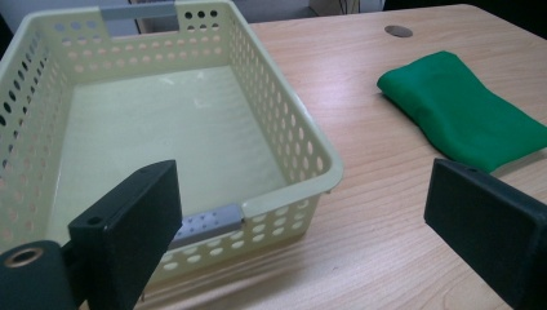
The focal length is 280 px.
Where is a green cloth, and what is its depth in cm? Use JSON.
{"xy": [475, 127], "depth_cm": 29.2}
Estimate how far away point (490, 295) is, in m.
0.201
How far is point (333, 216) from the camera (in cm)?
23.7
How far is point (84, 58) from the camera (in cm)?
32.0
